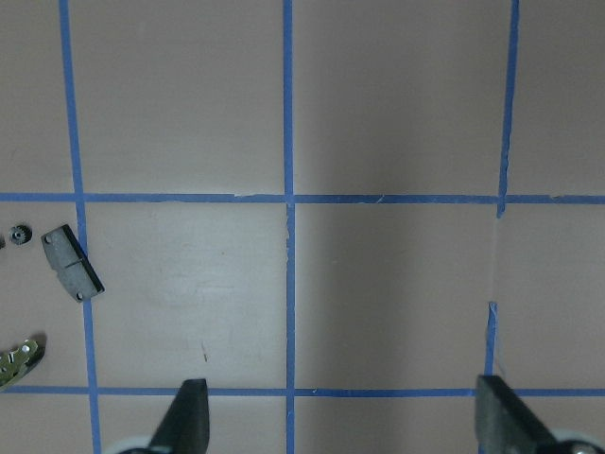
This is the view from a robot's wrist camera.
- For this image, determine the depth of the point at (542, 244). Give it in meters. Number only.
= 0.510
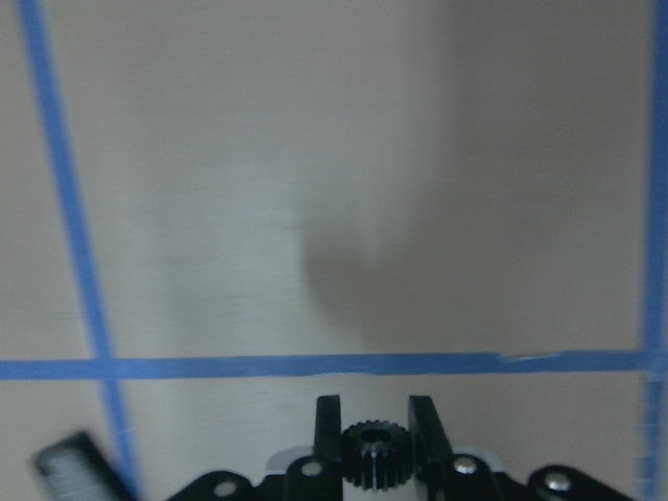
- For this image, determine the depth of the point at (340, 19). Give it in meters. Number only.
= 0.184
